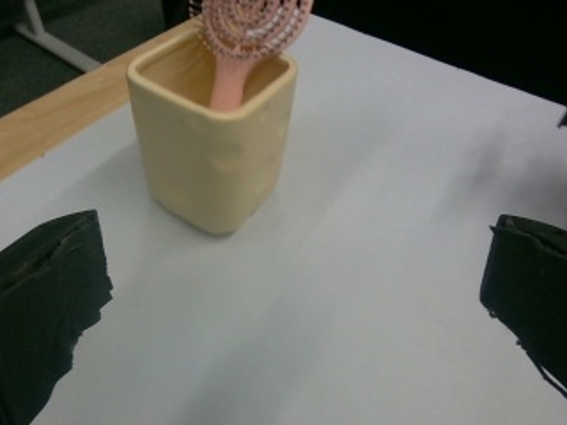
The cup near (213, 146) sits 0.212 metres from the camera.
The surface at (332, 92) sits 0.424 metres from the camera.
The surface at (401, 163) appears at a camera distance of 0.363 metres.
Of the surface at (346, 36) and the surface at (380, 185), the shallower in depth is the surface at (380, 185).
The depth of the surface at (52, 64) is 1.438 metres.
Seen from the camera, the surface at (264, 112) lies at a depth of 0.217 metres.
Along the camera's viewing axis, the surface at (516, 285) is 0.082 metres out.
